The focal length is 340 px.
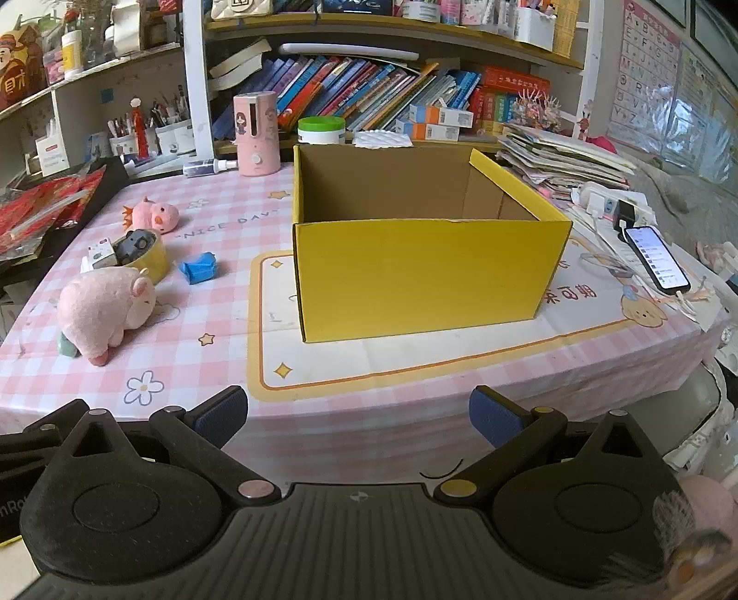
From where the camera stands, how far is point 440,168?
0.432 m

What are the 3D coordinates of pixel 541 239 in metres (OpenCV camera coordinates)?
(0.164, -0.059, 0.270)

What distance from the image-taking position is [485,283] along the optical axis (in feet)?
0.964

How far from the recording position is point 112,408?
236 millimetres

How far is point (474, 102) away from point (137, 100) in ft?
2.579

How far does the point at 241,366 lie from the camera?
0.926 feet

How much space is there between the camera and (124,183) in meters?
0.633

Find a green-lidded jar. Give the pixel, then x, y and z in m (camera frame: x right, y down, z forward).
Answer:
(322, 130), at (-0.061, -0.324, 0.577)

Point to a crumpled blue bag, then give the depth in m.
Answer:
(199, 268), 0.357 m

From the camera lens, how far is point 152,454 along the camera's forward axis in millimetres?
74

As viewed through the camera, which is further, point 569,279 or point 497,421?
point 569,279

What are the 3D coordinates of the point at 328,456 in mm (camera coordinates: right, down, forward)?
(-24, 134, 288)

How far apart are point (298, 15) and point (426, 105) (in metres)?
0.358

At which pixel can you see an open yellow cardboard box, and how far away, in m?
[425,273], 0.276 m

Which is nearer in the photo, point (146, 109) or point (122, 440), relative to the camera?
point (122, 440)

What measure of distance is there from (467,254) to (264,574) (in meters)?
0.267

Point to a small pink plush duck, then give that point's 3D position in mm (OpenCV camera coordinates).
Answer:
[155,215], at (-290, -132, 427)

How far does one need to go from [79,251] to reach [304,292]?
0.450 meters

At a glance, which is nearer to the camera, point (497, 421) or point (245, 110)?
point (497, 421)

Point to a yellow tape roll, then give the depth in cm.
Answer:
(150, 259), 34.7 cm

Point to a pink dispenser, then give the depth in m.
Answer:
(256, 134), 0.563 m

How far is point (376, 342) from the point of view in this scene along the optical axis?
1.017 feet

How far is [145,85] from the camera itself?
2.315 feet
